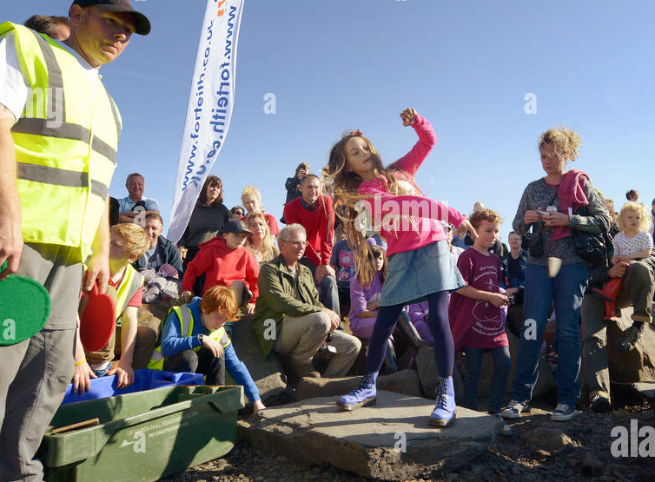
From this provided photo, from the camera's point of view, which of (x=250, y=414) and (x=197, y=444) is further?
(x=250, y=414)

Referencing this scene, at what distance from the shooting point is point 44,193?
2326 millimetres

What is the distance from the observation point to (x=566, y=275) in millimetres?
3987

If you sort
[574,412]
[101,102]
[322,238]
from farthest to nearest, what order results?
1. [322,238]
2. [574,412]
3. [101,102]

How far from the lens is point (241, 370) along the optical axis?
4.49m

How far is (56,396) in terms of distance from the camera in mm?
2484

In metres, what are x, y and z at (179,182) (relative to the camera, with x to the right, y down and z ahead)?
(-1.57, -0.62, 6.19)

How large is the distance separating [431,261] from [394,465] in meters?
1.24

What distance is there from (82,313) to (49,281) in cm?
159

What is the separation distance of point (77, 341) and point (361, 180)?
1.93 metres

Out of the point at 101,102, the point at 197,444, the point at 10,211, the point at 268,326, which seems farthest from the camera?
the point at 268,326

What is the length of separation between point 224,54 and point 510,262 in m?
4.35

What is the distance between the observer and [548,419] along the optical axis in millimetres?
3894

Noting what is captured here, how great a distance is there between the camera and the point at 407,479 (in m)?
2.93

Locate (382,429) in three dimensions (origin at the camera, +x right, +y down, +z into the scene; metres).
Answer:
(0.34, 1.12, 3.16)

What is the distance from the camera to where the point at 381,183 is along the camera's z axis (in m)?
3.57

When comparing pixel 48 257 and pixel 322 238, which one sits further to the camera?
pixel 322 238

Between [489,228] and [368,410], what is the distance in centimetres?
230

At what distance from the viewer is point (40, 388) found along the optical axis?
7.91ft

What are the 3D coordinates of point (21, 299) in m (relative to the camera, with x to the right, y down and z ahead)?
(-1.14, 0.23, 2.23)

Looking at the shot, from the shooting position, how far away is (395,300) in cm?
346

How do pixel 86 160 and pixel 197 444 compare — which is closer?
pixel 86 160

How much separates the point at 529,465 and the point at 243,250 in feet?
12.5
